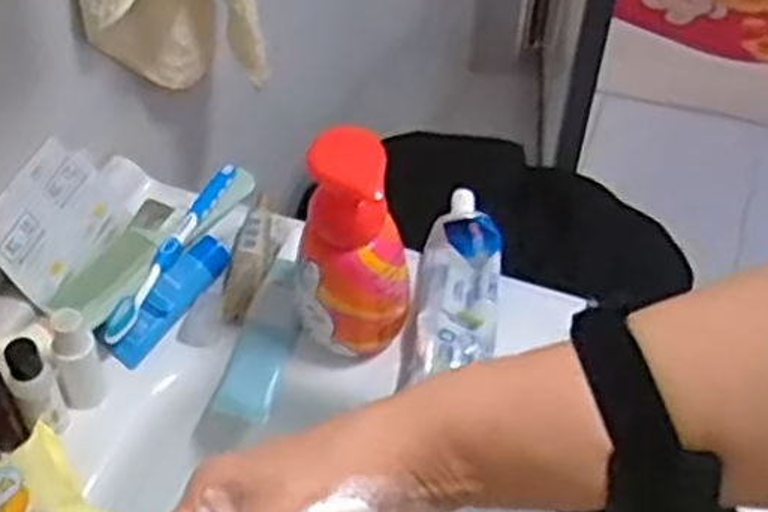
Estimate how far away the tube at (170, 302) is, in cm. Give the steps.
Edge pixels: (220, 242), (115, 358)
True size across the view: about 10.7 cm
Apparent size = sqrt((220 - 115)^2 + (358 - 242)^2) = 156 px
Focal length: about 950 px
Distance = focal length * true size / apparent size = 950 * 10.7 / 156 = 65.2 cm
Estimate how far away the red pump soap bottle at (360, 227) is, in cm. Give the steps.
Edge pixels: (353, 125), (353, 357)
True size across the view: about 14.0 cm
Apparent size = 357 - 125 = 232 px
Distance = focal length * true size / apparent size = 950 * 14.0 / 232 = 57.3 cm
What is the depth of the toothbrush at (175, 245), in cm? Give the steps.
Edge pixels: (234, 165), (103, 343)
True size across the view: about 15.7 cm
Apparent size = sqrt((234 - 103)^2 + (343 - 165)^2) = 221 px
Distance = focal length * true size / apparent size = 950 * 15.7 / 221 = 67.5 cm
